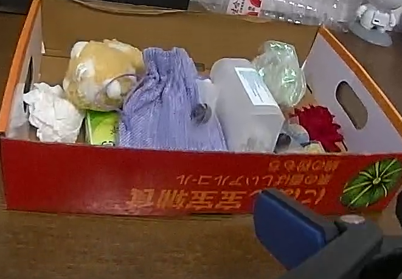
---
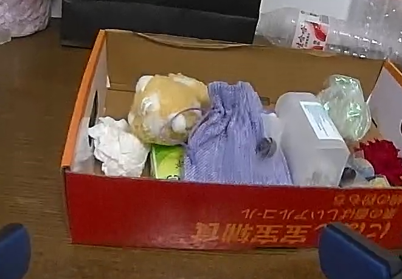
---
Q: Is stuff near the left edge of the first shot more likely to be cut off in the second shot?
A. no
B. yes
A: A
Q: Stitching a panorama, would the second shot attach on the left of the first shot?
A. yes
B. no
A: A
